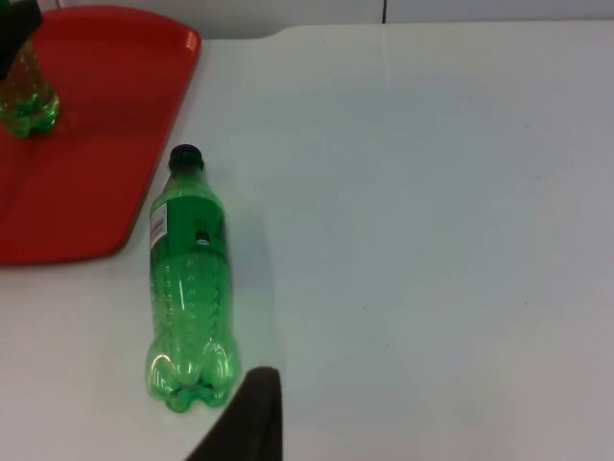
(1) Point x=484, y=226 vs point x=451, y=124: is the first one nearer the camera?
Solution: yep
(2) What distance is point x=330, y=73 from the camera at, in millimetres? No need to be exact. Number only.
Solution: 657
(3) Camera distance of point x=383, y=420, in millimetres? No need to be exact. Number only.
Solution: 396
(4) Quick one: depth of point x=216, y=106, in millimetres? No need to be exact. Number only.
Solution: 623
